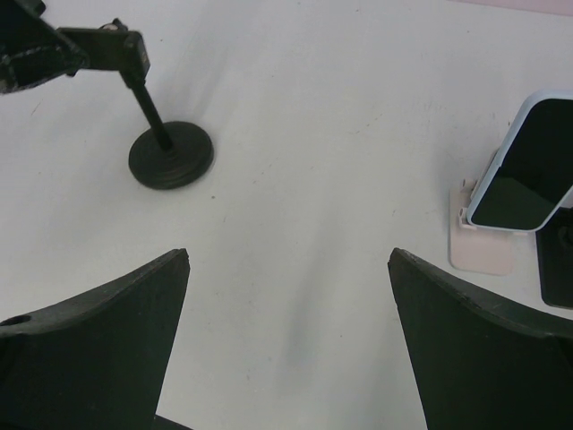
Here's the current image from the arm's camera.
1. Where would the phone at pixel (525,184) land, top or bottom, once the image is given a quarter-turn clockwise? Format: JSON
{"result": "bottom"}
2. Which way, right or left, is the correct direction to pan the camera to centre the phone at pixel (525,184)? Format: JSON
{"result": "right"}
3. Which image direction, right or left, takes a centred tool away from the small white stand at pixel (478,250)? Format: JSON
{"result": "left"}
